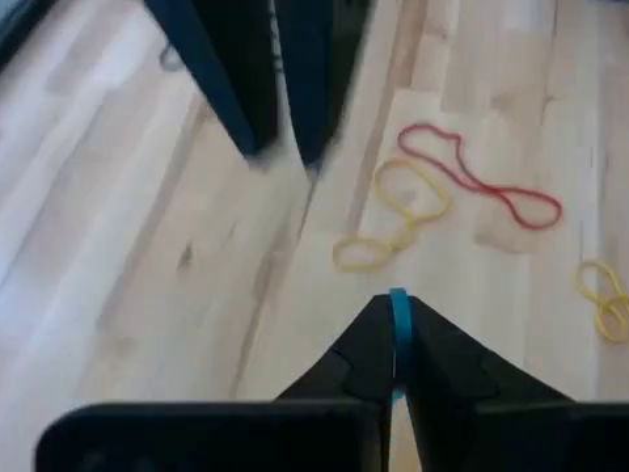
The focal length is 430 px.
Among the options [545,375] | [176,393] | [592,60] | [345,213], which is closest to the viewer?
[545,375]

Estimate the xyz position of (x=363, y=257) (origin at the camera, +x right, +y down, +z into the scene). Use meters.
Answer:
(0.038, 0.017, 0.323)

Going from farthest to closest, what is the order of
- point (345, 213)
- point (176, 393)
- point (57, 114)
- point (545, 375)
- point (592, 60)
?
point (57, 114), point (592, 60), point (345, 213), point (176, 393), point (545, 375)

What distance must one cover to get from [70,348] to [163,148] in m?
0.182

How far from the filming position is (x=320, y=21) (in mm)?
84

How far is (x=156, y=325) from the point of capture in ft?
1.064

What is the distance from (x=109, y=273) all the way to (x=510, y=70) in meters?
0.395

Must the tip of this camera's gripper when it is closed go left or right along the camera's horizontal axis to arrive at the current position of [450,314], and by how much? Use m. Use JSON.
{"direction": "right", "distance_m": 0.075}

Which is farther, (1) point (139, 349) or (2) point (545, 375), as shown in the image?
(1) point (139, 349)

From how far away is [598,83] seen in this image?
36.4 centimetres

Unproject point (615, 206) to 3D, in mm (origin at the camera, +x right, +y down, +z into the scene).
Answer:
(236, -23, 309)

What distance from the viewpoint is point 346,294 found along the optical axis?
1.023 ft

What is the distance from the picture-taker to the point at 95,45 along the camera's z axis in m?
0.480

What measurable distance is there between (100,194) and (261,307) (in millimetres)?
185

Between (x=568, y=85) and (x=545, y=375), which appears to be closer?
(x=545, y=375)

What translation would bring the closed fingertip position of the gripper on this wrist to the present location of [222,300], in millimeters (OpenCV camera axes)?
(-89, 28, 218)

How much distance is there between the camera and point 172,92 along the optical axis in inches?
17.00

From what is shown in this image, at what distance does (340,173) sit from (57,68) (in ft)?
1.090

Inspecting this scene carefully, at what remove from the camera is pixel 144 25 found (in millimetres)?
484

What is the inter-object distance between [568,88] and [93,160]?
43.8 centimetres

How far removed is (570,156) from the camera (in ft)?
1.098

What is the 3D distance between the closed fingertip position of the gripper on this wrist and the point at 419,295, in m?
0.204

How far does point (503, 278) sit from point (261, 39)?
256 millimetres

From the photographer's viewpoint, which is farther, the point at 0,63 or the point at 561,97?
the point at 0,63

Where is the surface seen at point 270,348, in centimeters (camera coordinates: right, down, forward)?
(-3.0, 7.9, 30.3)

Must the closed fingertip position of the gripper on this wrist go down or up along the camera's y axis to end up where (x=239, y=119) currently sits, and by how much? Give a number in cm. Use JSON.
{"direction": "up", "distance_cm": 4.8}

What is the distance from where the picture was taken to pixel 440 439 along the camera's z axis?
0.223 ft
